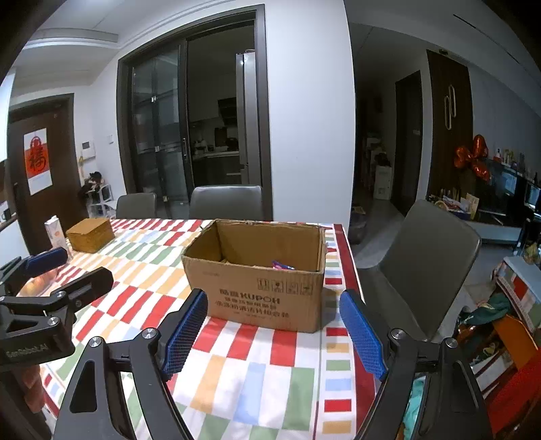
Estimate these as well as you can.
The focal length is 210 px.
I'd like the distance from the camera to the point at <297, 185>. The depth of the point at <297, 185> is 4.8 ft.
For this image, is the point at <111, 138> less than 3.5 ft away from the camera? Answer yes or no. No
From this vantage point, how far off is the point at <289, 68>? From the lens, the point at <289, 68> is about 3.6 ft away.
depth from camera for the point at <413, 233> The estimated depth of the point at <413, 233> from the camera is 2.1 ft.
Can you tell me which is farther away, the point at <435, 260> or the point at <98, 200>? Of the point at <435, 260> and the point at <98, 200>, the more distant from the viewpoint is the point at <98, 200>.
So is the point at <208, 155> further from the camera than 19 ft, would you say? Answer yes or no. No
